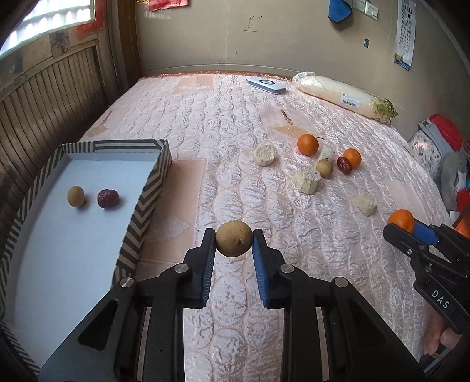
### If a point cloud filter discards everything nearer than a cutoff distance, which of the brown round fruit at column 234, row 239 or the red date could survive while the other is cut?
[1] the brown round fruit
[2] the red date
2

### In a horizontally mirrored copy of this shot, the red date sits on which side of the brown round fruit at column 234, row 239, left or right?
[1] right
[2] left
1

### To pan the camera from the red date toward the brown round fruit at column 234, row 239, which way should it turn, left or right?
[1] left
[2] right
2

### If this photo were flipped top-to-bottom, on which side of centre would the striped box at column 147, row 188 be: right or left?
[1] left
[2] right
1

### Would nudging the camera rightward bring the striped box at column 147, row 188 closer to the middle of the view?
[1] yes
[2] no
2

